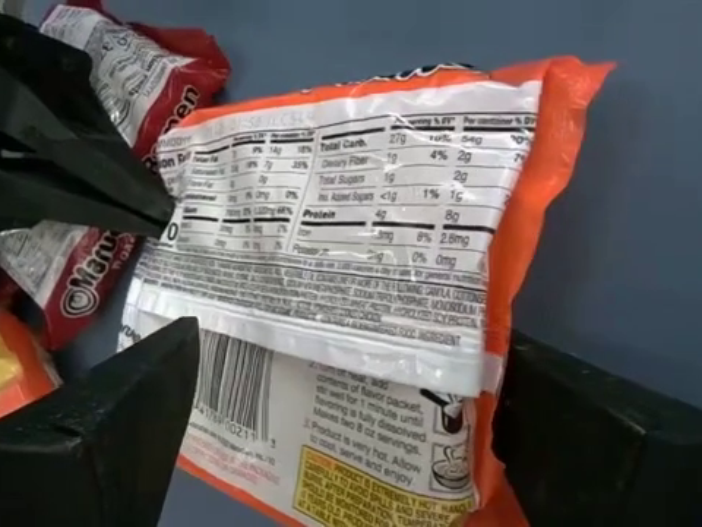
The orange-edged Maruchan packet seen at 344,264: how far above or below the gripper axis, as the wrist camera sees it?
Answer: Offset is 1.8cm up.
